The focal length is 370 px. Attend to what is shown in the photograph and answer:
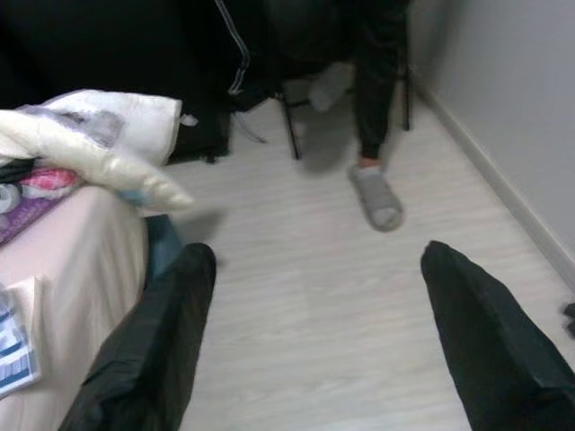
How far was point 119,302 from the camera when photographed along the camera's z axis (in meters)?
0.593

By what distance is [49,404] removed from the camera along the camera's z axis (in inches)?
16.77

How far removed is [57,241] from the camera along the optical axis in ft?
1.818

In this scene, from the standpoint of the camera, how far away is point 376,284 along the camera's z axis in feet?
2.912

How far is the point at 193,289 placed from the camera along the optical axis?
8.2cm

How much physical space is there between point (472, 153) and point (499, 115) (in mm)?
182

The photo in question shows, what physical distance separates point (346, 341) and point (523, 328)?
0.792 m

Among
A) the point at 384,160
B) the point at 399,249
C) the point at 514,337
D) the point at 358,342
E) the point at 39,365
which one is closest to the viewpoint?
the point at 514,337

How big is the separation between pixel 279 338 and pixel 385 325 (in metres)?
0.239

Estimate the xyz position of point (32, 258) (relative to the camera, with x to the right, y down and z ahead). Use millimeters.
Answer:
(-369, 61, 533)

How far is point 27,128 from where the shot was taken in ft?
1.899

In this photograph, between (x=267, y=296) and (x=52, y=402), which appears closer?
(x=52, y=402)

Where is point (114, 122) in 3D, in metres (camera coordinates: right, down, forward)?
(-0.312, -0.166, 0.661)

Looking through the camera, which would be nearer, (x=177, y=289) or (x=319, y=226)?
(x=177, y=289)

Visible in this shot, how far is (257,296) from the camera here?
92.0 centimetres

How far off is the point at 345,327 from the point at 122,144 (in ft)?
1.951

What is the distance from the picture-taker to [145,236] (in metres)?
0.810

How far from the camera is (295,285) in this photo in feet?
3.024

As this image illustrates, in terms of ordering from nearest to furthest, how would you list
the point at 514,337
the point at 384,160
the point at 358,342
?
the point at 514,337, the point at 358,342, the point at 384,160

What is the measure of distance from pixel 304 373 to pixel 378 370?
0.155 meters

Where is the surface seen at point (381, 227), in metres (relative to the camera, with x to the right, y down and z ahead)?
(0.242, 0.032, 0.974)

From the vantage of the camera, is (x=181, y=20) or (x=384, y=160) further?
(x=384, y=160)

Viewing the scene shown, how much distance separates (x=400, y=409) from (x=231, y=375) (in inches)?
13.86
